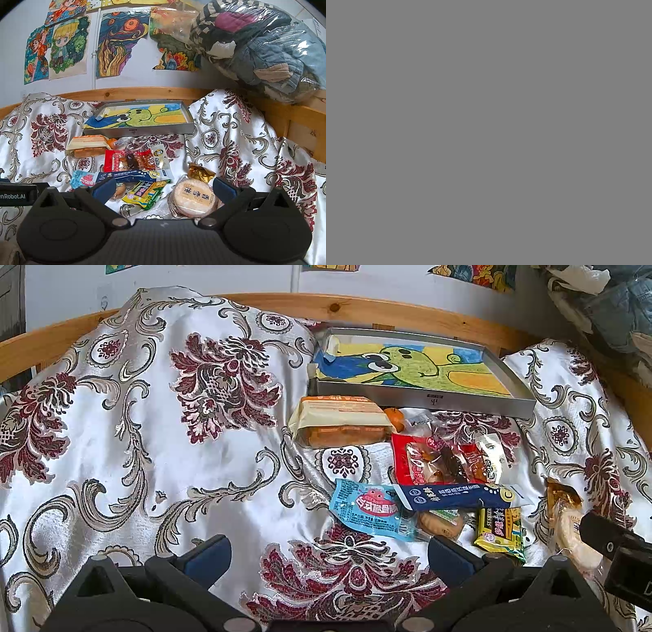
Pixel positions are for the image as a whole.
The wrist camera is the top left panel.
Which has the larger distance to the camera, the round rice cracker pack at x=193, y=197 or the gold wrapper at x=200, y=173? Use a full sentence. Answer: As for the round rice cracker pack at x=193, y=197 and the gold wrapper at x=200, y=173, the farther away is the gold wrapper.
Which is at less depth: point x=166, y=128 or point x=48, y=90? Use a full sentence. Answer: Of the two, point x=166, y=128 and point x=48, y=90, the one nearest the camera is point x=166, y=128.
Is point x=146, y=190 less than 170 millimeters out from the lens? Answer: Nope.
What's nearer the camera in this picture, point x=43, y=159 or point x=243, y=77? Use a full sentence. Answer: Of the two, point x=43, y=159 and point x=243, y=77, the one nearest the camera is point x=43, y=159.
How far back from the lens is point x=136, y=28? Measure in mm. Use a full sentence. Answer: The depth at point x=136, y=28 is 587 millimeters.
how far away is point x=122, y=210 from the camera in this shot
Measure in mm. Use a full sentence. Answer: Relative to the camera, point x=122, y=210 sits at a depth of 236 millimeters.
